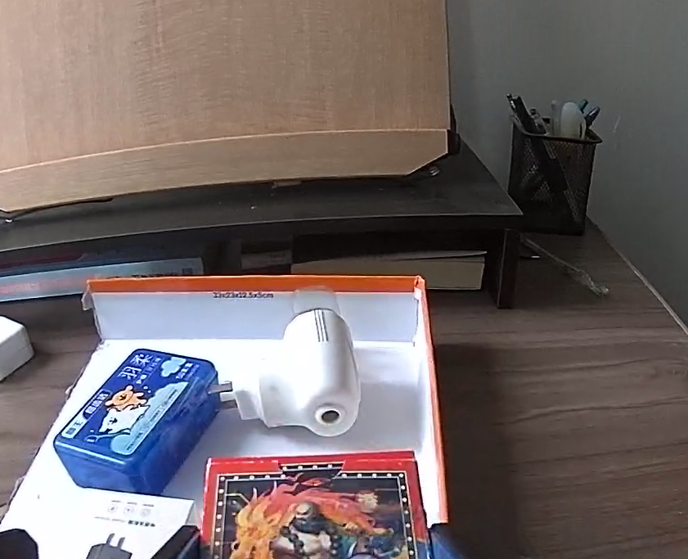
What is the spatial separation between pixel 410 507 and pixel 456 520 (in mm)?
162

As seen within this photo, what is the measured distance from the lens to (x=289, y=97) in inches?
17.70

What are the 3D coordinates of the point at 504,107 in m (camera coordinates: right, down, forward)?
(0.164, -0.181, 0.599)

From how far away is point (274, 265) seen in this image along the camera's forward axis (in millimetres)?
507

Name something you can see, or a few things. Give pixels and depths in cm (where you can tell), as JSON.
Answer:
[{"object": "black desk riser", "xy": [210, 228], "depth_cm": 40.8}, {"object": "wooden board", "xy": [202, 24], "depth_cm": 43.2}, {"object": "mesh pen holder", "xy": [554, 171]}]

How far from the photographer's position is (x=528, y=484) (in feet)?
0.978

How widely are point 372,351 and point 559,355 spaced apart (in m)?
0.129

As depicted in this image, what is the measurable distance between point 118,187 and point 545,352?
33.5cm

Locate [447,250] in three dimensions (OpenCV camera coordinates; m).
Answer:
(0.076, -0.023, 0.450)

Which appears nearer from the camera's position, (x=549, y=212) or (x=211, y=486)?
(x=211, y=486)

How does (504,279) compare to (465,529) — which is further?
(504,279)

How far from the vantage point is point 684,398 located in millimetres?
357

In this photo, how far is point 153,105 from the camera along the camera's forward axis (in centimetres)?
44.5

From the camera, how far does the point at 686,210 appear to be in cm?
65.8

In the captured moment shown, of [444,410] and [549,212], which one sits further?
[549,212]

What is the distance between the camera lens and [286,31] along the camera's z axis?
43.7cm

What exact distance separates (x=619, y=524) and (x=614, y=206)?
1.541ft

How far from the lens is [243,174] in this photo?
448mm
